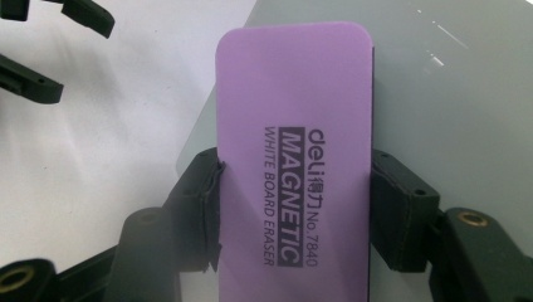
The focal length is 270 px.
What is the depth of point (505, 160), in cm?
9.4
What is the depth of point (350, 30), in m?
0.082
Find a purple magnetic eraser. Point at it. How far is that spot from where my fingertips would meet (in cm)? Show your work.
Where the fingertips would meet: at (287, 166), depth: about 11.2 cm
Purple magnetic eraser: at (294, 68), depth: about 8.6 cm
Ahead = object depth - fingertip depth = 8.6 - 11.2 = -2.6 cm
Right of the fingertips: about 0.0 cm
Down from the fingertips: about -3.2 cm
Straight-line distance = sqrt(ahead^2 + right^2 + down^2) = sqrt((-2.6)^2 + 0.0^2 + (-3.2)^2) = 4.1 cm
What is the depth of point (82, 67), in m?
0.286
